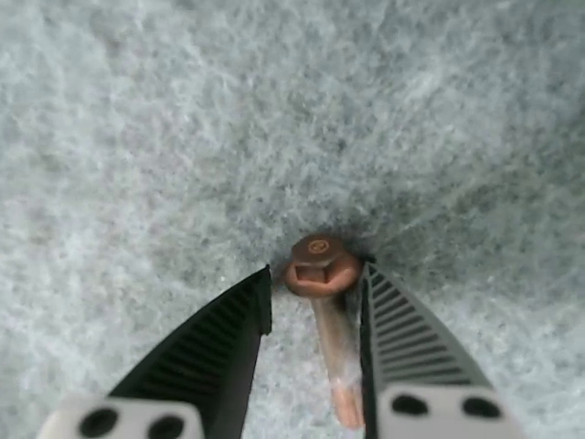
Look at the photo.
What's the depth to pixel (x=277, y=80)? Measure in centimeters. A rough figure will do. 9 cm
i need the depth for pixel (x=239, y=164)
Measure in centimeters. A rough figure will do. 10 cm
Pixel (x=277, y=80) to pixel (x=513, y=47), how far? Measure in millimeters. 51 mm
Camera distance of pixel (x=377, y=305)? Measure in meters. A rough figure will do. 0.10 m
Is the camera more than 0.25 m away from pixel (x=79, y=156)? no
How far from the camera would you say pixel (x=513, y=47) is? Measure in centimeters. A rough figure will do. 9 cm
